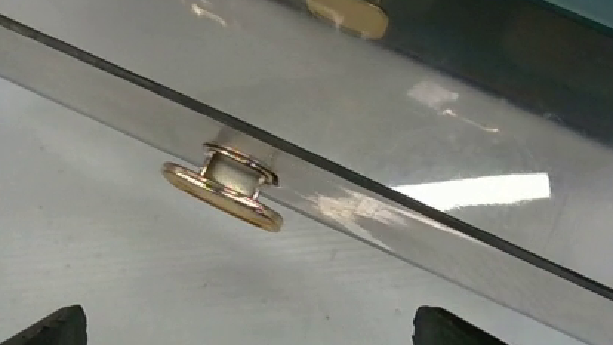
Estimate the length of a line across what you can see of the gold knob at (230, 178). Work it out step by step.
True span ≈ 1.9 cm
Opposite edges: (216, 207), (243, 153)
Apparent span = √((243 - 216)² + (207 - 153)²) = 60 px
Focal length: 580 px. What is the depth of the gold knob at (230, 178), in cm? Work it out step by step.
Distance = focal length × true span / apparent span = 580 × 1.9 / 60 = 18.4 cm
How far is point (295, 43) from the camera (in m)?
0.309
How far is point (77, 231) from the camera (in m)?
0.295
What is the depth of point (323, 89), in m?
0.305
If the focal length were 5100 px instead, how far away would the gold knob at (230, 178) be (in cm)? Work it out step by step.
Distance = focal length × true span / apparent span = 5100 × 1.9 / 60 = 161.5 cm
